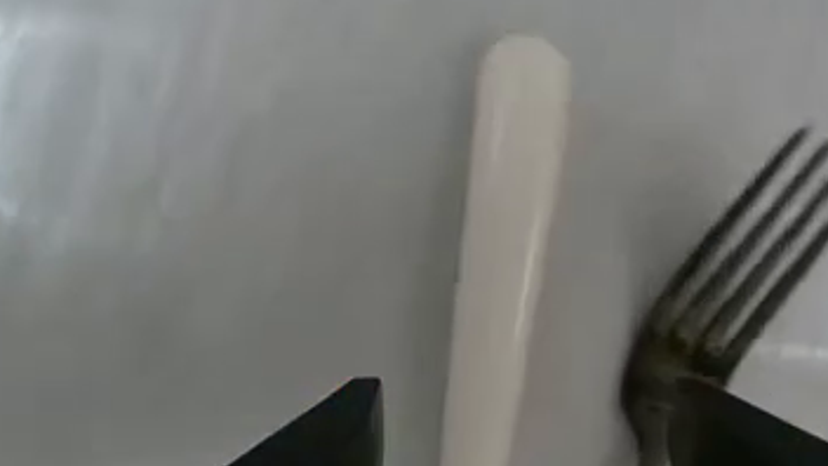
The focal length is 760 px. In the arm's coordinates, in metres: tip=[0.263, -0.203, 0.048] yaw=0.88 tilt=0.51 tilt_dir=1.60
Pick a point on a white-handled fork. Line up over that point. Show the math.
White-handled fork: at (497, 274)
Going straight down, the gripper lands at: (379, 358)
Gap right in the picture ≈ 0.021 m
Gap up in the picture ≈ 0.020 m
Picture right, in the arm's axes = (cos(yaw), sin(yaw)) = (cos(0.88), sin(0.88)) = (0.637, 0.771)
Picture up, in the arm's axes = (-sin(yaw), cos(yaw)) = (-0.771, 0.637)
Move = gap right × picture right + gap up × picture up = 0.021 × (0.637, 0.771) + 0.020 × (-0.771, 0.637) = (-0.002, 0.029) m
Target = tip + move = (0.263, -0.203) + (-0.002, 0.029) = (0.261, -0.174) m
Distance to move = √((-0.002)² + 0.029²) = 0.029 m
Lined up to begin with (within 0.02 m)? 0.029 ≥ 0.02, so no
